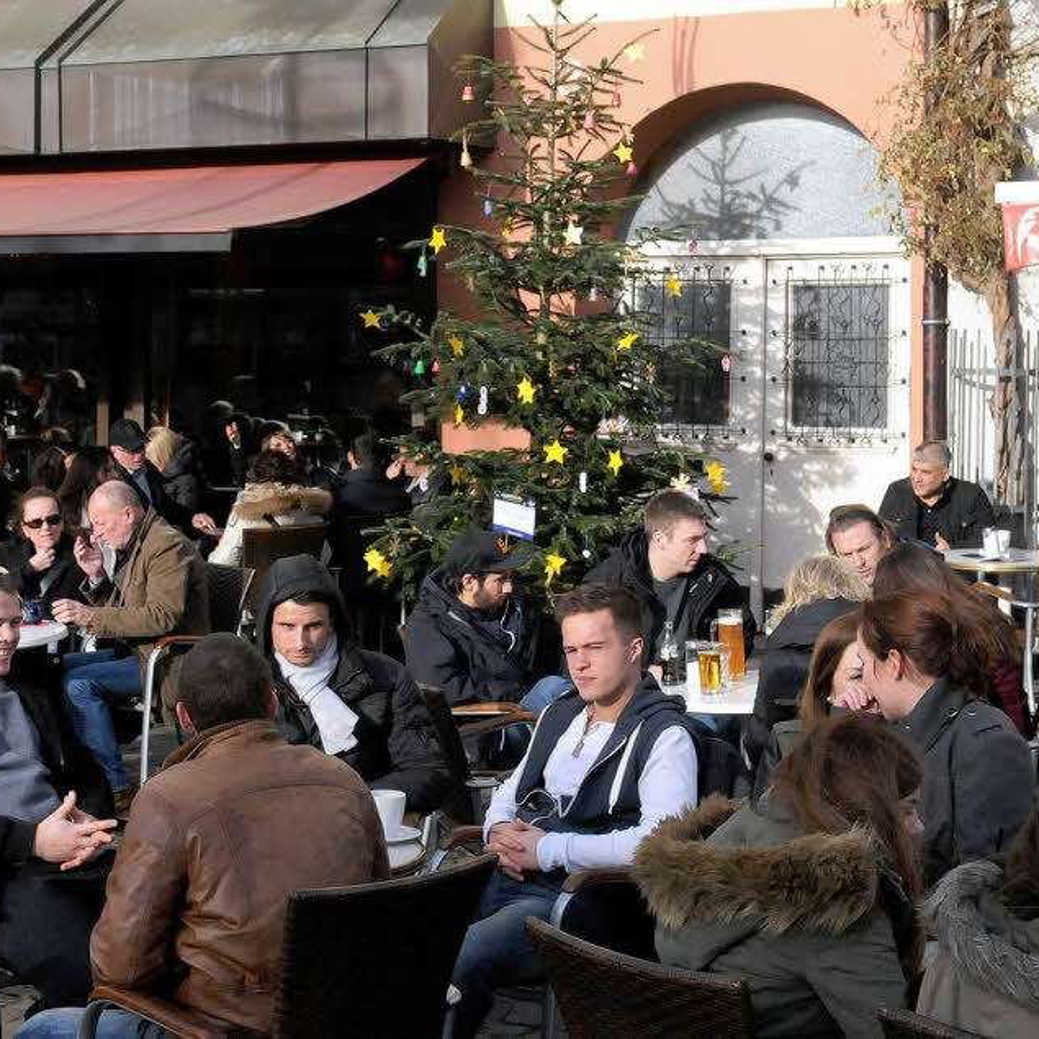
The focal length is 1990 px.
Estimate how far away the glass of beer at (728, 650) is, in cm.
684.4
